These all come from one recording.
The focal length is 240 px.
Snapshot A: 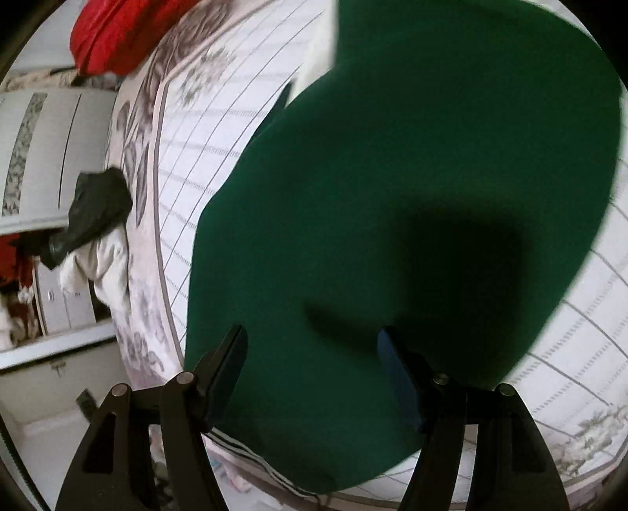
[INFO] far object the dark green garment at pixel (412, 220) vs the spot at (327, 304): the spot at (327, 304)
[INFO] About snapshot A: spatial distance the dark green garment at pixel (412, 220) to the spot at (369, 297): 1.9 inches
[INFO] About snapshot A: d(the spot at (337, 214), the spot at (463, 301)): 3.3 inches
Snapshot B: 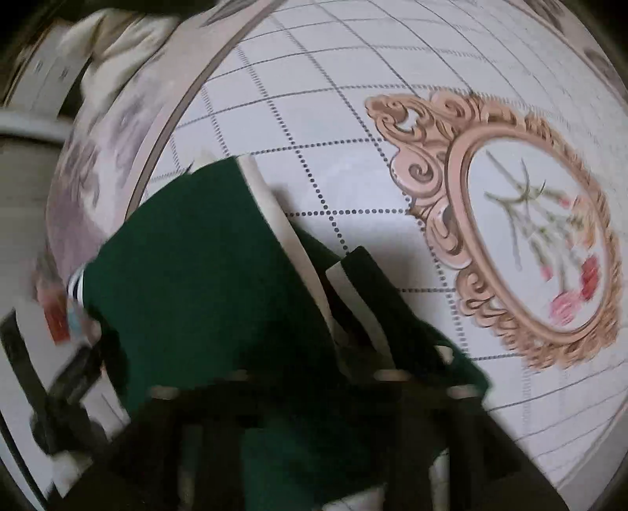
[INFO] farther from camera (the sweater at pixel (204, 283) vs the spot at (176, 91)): the spot at (176, 91)
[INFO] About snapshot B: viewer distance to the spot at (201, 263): 5.4 inches
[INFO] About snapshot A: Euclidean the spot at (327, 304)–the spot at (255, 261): 2.4 inches
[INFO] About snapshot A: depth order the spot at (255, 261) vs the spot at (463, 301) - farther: the spot at (255, 261)
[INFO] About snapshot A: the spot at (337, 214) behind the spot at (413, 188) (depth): 0.9 inches
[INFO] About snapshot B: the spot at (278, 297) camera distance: 4.9 inches
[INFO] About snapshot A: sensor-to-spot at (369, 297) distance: 5.3 inches
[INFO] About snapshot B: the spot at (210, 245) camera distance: 5.3 inches
